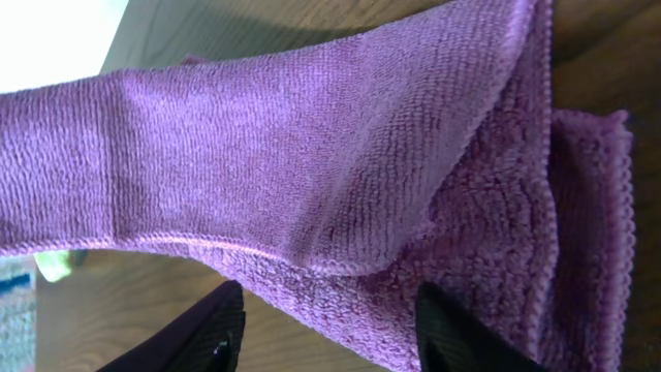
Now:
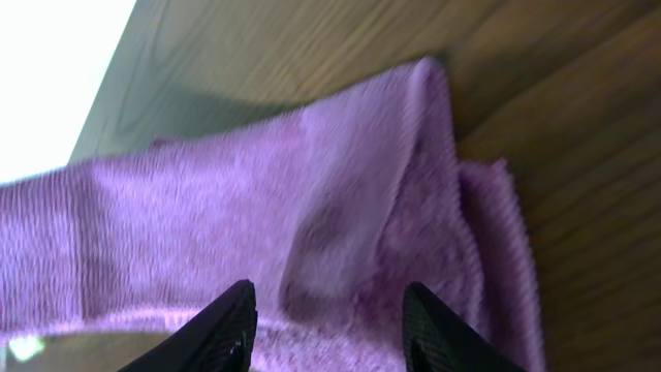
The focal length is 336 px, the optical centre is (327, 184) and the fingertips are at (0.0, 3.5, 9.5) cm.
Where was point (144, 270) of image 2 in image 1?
[174, 196]
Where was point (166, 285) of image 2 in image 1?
[196, 215]
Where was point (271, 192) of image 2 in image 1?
[315, 127]
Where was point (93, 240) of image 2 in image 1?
[123, 159]
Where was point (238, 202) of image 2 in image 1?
[277, 134]
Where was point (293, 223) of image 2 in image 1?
[339, 163]
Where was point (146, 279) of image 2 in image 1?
[175, 205]
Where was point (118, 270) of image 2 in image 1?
[148, 193]
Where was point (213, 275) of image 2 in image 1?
[245, 209]
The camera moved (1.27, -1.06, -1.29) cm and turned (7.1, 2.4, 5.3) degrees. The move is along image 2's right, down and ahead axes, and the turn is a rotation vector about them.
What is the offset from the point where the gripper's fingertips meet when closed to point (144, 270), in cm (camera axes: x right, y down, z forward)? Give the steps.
Match in image 1: (174, 196)
Lens distortion: small
Corrected for the turn = (174, 196) rotated by (-7.1, -2.4, -5.3) degrees = (158, 254)
Disparity in y = 254 - 270 = -16 px
Pixels from centre = 254 - 184 = 70 px
Depth = (focal length * move down - pixels from centre * move ahead) / disparity = (336 * (-1.06) - 70 * (-1.29)) / (-16) = (-356.16 - (-90.3)) / (-16) = -265.86 / (-16) = 16.6 cm
Right of the camera = (x - centre x) * depth / focal length = (144 - 327) * 16.6 / 336 = -9.0 cm
Down from the camera = (y - centre y) * depth / focal length = (270 - 184) * 16.6 / 336 = 4.2 cm
From the fingertips = (right, down, depth) - fingertips = (-9.0, 4.2, 16.6) - (0.0, 3.5, 9.5) = (-9.0, 0.7, 7.1) cm
Between the fingers? no
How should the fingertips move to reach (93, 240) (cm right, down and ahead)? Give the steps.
Match in image 1: (123, 159)
Lens distortion: small
Corrected for the turn = (123, 159) rotated by (-7.1, -2.4, -5.3) degrees = (103, 221)
Disparity in y = 221 - 240 = -19 px
Pixels from centre = 221 - 184 = 37 px
Depth = (focal length * move down - pixels from centre * move ahead) / disparity = (336 * (-1.06) - 37 * (-1.29)) / (-19) = (-356.16 - (-47.73)) / (-19) = -308.43 / (-19) = 16.2 cm
Right of the camera = (x - centre x) * depth / focal length = (93 - 327) * 16.2 / 336 = -11.3 cm
Down from the camera = (y - centre y) * depth / focal length = (240 - 184) * 16.2 / 336 = 2.7 cm
From the fingertips = (right, down, depth) - fingertips = (-11.3, 2.7, 16.2) - (0.0, 3.5, 9.5) = (-11.3, -0.8, 6.7) cm
Between the fingers? no
